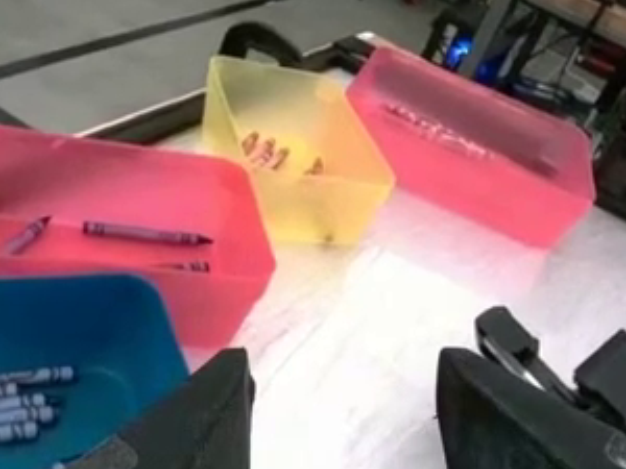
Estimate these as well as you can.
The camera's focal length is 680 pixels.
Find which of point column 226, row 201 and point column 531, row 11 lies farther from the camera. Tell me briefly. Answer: Point column 531, row 11, it's more distant.
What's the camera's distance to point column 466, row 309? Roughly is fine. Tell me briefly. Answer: Looks like 54 cm.
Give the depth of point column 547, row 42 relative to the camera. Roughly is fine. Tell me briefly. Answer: The depth is 234 cm.
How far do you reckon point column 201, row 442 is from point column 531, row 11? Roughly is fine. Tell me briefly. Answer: Around 195 cm.
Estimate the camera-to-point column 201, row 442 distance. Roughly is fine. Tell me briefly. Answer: The depth is 7 cm.
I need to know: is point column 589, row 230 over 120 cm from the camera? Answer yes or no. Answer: No.
